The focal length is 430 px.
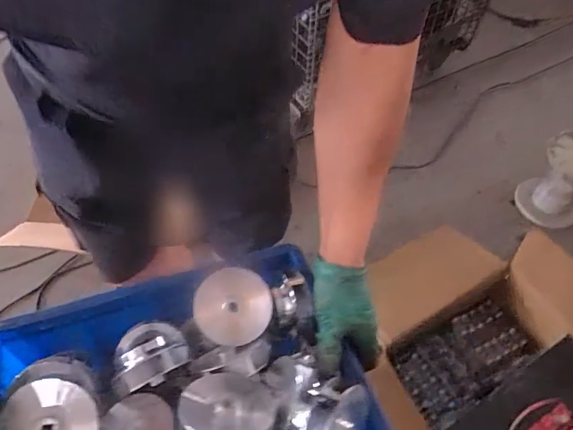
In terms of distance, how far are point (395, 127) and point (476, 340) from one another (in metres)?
0.814

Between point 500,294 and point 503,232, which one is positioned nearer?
point 500,294

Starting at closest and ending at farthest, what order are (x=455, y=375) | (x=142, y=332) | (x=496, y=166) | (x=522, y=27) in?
(x=142, y=332) → (x=455, y=375) → (x=496, y=166) → (x=522, y=27)

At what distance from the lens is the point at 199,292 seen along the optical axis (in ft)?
1.757

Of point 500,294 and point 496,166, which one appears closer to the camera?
point 500,294

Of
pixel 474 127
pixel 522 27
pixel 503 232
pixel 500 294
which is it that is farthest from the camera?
pixel 522 27

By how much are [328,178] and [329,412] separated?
248 millimetres

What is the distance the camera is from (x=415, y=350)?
1.038 m

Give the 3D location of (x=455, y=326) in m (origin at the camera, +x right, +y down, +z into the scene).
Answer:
(0.399, 0.265, 1.055)

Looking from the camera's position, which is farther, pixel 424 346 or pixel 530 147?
pixel 530 147

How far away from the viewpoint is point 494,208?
1604mm

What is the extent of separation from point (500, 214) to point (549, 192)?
170mm

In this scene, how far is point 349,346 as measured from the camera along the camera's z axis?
509 millimetres

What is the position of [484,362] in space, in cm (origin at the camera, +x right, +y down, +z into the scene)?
(45.6, 34.1, 103.1)

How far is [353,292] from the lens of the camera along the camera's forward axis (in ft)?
1.618

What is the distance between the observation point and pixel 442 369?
38.75 inches

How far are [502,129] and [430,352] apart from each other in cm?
121.2

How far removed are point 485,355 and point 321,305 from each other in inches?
29.22

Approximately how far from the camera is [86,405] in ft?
1.399

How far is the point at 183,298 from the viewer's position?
60.3cm

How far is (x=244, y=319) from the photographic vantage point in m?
0.527

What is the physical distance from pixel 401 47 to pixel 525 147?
1.514 metres

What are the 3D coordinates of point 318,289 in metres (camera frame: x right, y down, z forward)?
(0.037, 0.088, 0.515)
